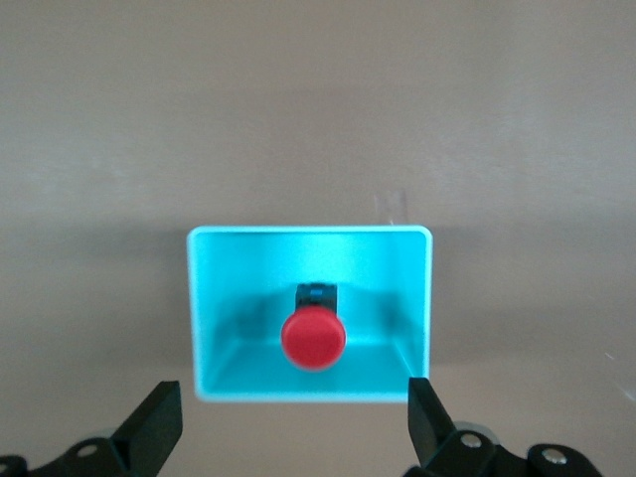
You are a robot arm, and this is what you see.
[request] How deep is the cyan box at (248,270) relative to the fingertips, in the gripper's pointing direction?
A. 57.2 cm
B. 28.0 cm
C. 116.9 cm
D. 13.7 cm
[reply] D
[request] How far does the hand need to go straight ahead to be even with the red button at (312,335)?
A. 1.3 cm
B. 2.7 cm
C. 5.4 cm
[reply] C
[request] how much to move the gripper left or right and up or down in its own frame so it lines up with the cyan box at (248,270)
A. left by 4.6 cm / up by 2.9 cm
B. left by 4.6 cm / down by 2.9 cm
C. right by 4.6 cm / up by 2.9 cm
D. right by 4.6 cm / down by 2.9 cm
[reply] A
